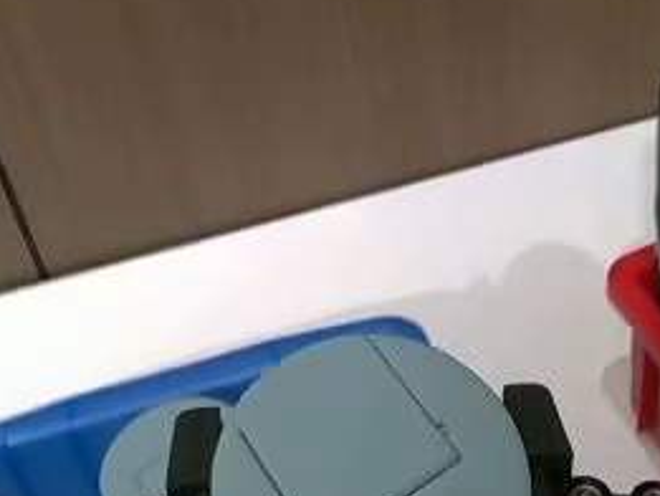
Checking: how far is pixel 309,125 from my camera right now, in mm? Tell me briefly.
Roughly 492 millimeters.

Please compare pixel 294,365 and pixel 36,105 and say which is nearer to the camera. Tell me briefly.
Pixel 294,365 sits closer.

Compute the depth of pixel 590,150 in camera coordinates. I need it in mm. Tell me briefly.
Maybe 532 millimeters.

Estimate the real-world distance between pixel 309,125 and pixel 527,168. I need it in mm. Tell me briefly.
roughly 121 millimeters

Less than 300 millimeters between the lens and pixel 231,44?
no

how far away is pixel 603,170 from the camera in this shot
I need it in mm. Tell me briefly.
517 millimeters.

